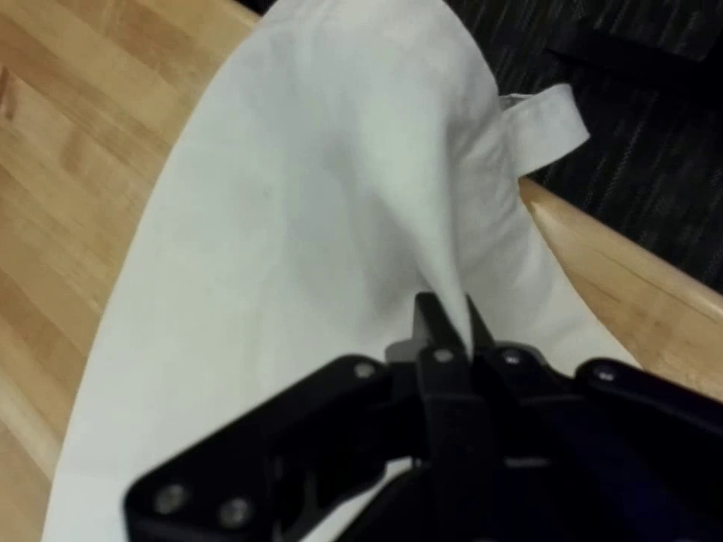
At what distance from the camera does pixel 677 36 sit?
3.500 ft

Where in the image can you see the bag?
[219,264]

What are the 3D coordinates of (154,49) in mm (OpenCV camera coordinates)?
(-112, -120, 296)

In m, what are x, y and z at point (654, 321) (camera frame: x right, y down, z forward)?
(0.106, 0.019, 0.204)

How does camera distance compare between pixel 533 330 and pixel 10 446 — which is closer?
pixel 533 330

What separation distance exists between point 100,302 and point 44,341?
0.175 ft

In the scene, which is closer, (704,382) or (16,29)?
(704,382)

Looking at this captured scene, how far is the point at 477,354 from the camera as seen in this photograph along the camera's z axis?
5.26 inches

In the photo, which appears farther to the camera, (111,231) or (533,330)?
(111,231)

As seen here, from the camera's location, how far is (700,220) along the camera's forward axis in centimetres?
106.1

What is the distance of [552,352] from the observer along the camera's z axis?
7.92 inches

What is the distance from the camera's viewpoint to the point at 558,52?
3.730 ft

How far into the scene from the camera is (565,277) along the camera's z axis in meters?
0.208

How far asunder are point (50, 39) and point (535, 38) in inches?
42.05

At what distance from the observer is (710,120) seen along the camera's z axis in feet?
3.443

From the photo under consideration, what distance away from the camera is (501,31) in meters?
1.203

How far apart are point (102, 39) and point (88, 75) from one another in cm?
2.2

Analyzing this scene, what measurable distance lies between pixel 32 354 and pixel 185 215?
0.509 feet

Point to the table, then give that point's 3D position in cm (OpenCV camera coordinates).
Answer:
(16, 173), at (-21.5, -6.1, 34.0)
